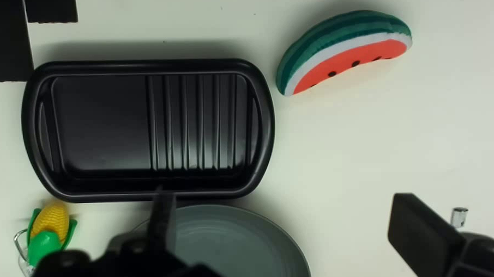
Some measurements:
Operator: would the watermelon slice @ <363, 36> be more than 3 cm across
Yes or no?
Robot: Yes.
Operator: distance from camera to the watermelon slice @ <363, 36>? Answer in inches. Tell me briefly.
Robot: Looking through the camera, the watermelon slice @ <363, 36> is about 14.5 in away.
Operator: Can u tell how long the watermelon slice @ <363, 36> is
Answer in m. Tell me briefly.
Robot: Measured along its longest side, the watermelon slice @ <363, 36> is about 0.123 m.
